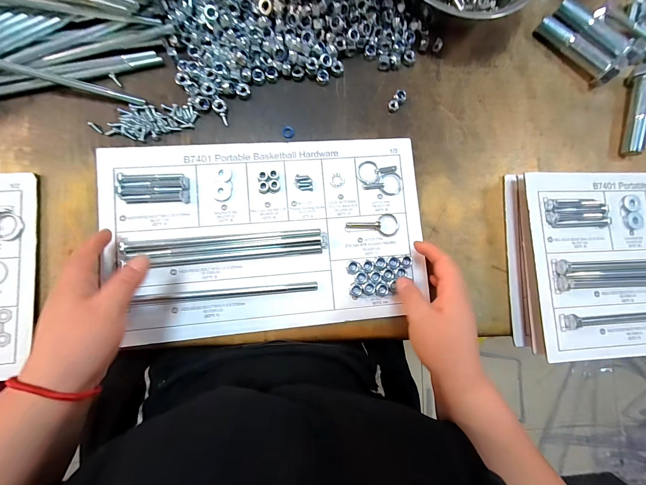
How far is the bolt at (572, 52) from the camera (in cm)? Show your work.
Opposite edges: (542, 19), (609, 80)
Actual span ≈ 12.7 cm
Apparent span = √((609 − 542)² + (80 − 19)²) = 91 px
Focal length ≈ 280 px
Depth = focal length × actual span ÷ apparent span = 280 × 12.7 ÷ 91 = 39.1 cm
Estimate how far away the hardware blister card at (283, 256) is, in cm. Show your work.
Opposite edges: (100, 262), (422, 231)
Actual span ≈ 39.1 cm
Apparent span = √((422 − 100)² + (262 − 231)²) = 323 px
Depth = focal length × actual span ÷ apparent span = 280 × 39.1 ÷ 323 = 33.9 cm
